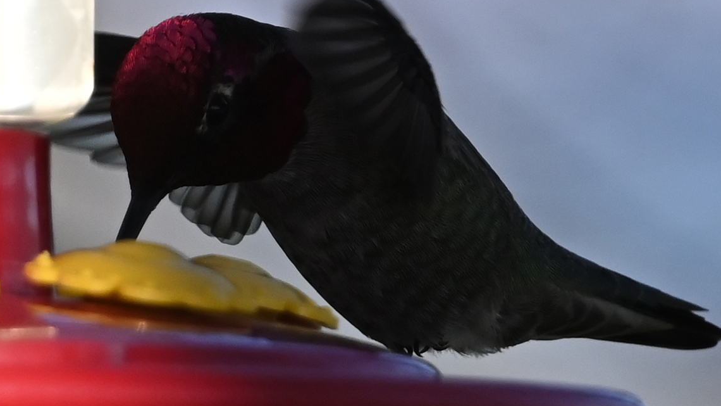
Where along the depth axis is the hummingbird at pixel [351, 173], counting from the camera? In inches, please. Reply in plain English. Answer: In this image, the depth of the hummingbird at pixel [351, 173] is roughly 11.5 inches.
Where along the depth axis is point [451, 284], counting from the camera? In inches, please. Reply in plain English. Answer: In this image, the depth of point [451, 284] is roughly 11.8 inches.
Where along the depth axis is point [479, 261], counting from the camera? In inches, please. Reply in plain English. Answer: In this image, the depth of point [479, 261] is roughly 12.0 inches.
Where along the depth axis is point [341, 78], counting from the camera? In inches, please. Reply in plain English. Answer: In this image, the depth of point [341, 78] is roughly 10.9 inches.
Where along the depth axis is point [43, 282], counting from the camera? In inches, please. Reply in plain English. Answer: In this image, the depth of point [43, 282] is roughly 7.6 inches.
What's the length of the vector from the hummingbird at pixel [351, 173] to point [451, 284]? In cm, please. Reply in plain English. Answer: The hummingbird at pixel [351, 173] and point [451, 284] are 2.1 centimetres apart.
